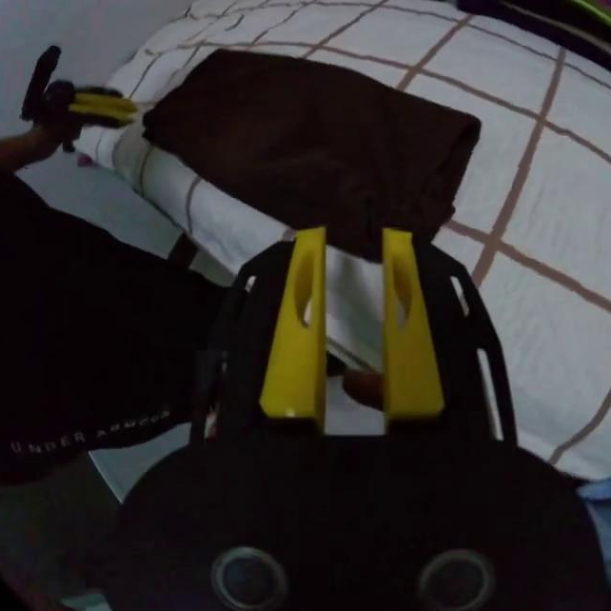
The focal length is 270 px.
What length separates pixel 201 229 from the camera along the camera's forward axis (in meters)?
0.502

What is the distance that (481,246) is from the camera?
27.9 cm

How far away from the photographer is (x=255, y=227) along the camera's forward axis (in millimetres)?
411

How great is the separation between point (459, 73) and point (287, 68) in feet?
1.141

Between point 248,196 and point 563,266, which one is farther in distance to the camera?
point 248,196

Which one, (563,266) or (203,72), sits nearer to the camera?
(563,266)

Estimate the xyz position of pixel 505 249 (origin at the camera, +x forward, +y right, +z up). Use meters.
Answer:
(0.265, 0.248, 0.065)

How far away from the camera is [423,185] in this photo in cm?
30.4

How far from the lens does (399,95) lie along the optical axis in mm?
337

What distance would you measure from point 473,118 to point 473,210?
157 millimetres

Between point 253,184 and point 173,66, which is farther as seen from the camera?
point 173,66

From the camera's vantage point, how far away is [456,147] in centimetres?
29.7

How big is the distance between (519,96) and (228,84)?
0.600 m

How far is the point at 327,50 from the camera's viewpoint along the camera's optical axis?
16.91 inches

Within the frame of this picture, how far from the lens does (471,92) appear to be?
302mm

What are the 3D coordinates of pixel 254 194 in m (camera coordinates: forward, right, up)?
(0.396, -0.085, 0.170)

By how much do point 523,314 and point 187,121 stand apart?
707 millimetres

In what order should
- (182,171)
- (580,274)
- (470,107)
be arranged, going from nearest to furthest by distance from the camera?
(580,274)
(470,107)
(182,171)

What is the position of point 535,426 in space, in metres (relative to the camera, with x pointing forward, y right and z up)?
(0.244, 0.283, -0.172)

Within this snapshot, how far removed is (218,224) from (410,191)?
0.330m

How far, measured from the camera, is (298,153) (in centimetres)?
36.8

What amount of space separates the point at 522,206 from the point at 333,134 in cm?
30.1

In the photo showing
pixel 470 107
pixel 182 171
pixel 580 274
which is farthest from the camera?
pixel 182 171
